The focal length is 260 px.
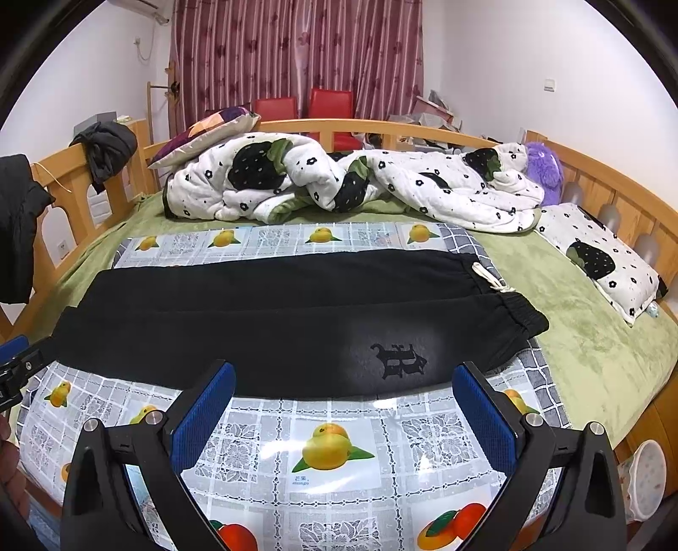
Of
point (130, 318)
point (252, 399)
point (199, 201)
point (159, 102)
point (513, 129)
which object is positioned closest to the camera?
point (252, 399)

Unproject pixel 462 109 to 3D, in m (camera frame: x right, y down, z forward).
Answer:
(0.985, -1.492, 1.627)

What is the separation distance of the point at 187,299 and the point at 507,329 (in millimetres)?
561

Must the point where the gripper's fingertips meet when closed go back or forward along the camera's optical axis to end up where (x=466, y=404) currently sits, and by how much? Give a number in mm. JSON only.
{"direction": "back", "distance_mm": 35}

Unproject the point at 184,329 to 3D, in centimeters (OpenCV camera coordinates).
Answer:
(-24.7, 6.3, 34.9)

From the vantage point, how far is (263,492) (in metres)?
0.202

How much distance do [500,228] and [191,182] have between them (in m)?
0.980

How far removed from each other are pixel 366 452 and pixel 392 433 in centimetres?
3.9

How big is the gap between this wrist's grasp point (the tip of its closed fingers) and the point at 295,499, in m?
0.199

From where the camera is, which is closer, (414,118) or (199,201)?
(199,201)

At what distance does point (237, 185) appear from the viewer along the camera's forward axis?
0.652 metres

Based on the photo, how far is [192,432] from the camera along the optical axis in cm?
6.6

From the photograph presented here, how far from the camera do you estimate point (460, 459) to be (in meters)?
0.232

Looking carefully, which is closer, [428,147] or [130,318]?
[130,318]

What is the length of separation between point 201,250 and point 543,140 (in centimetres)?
163.9

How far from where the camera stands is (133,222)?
0.734 m

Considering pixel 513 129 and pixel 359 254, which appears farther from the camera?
pixel 513 129

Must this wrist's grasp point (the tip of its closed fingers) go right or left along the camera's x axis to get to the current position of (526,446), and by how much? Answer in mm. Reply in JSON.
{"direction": "right", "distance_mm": 54}

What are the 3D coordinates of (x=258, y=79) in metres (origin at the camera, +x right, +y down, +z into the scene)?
(-0.739, -1.819, 1.627)

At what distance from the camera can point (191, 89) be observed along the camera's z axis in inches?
59.92

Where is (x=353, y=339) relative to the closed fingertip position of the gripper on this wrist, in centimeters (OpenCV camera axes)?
(1.1, 3.2, 22.5)

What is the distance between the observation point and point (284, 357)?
0.331 m

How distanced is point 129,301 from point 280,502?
1.557 feet

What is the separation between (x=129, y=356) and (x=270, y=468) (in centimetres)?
29.0

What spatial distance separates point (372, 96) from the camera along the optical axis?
6.290 feet

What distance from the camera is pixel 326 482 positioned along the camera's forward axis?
220 mm

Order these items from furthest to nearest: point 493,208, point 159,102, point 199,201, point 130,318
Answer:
point 159,102 → point 493,208 → point 199,201 → point 130,318
